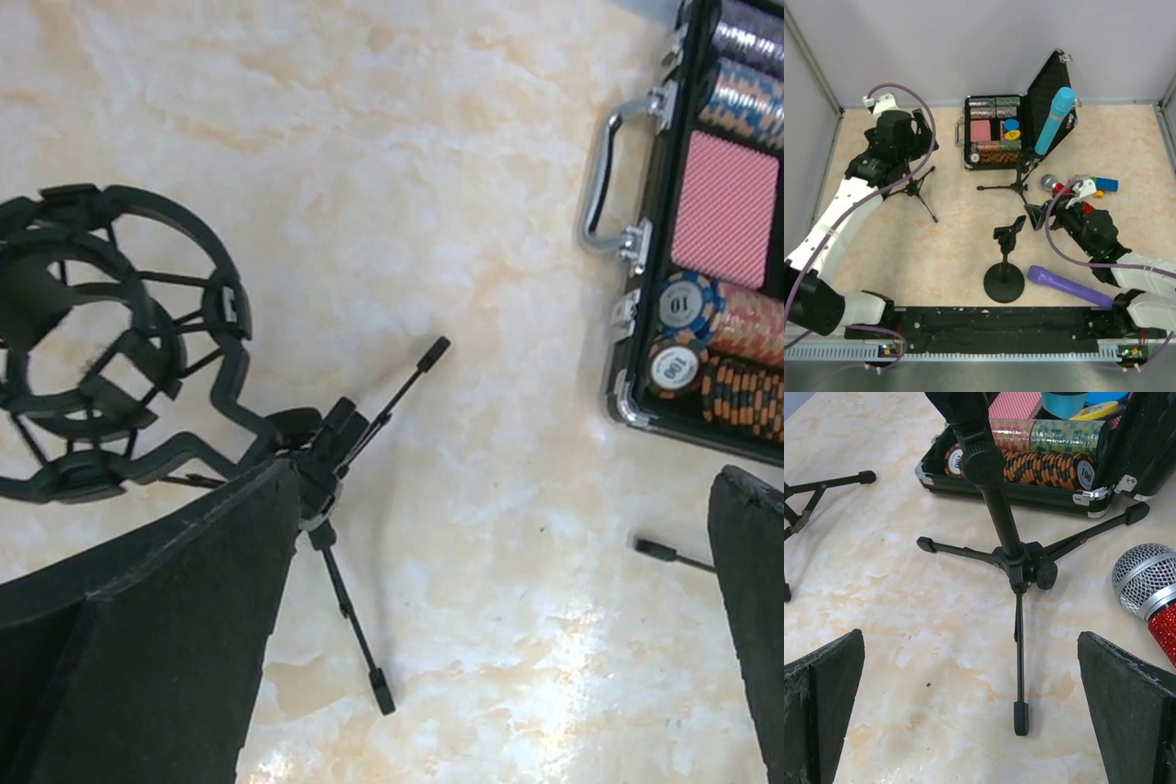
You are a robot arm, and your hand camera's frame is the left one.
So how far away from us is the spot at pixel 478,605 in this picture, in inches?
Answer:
approximately 15.1 in
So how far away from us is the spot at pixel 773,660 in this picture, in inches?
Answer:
approximately 4.1 in
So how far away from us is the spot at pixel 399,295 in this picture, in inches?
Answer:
approximately 16.1 in
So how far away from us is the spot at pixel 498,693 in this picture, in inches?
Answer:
approximately 14.9 in
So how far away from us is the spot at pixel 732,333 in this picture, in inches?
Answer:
approximately 15.0 in
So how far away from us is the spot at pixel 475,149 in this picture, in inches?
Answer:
approximately 16.9 in
